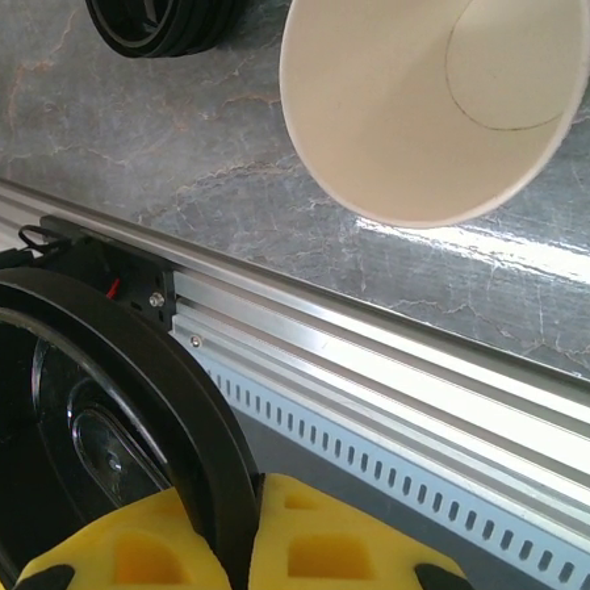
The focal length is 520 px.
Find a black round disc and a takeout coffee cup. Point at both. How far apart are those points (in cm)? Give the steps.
Black round disc: at (163, 21), depth ≈ 25.7 cm
Takeout coffee cup: at (432, 120), depth ≈ 21.7 cm
Gap in the image plane ≈ 13.7 cm
Depth gap = 25.7 − 21.7 = 4.0 cm
Straight-line distance = √(gap in the image plane² + depth gap²) = √(13.7² + 4.0²) = 14.3 cm
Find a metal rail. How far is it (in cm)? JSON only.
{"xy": [406, 381], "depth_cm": 31.8}
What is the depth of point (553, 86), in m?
0.20
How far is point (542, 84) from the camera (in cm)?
20.8
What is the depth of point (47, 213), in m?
0.54
